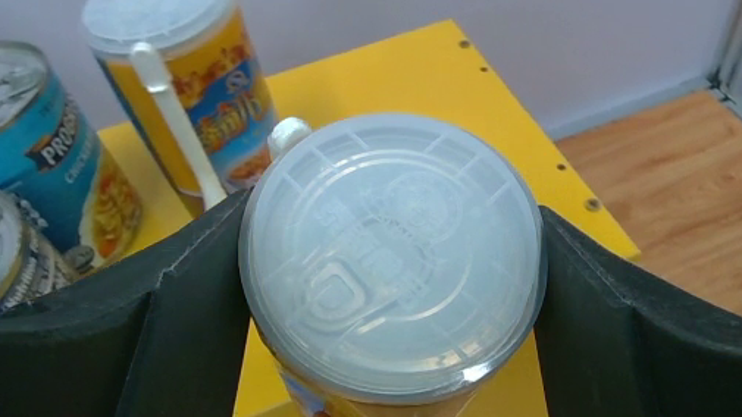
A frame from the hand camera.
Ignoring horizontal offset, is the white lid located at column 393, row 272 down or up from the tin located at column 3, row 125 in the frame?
Down.

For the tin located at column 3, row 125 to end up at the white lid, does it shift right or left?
Right.

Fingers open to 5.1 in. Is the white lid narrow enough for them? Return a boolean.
True

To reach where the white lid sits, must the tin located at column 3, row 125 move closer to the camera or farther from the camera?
Closer.

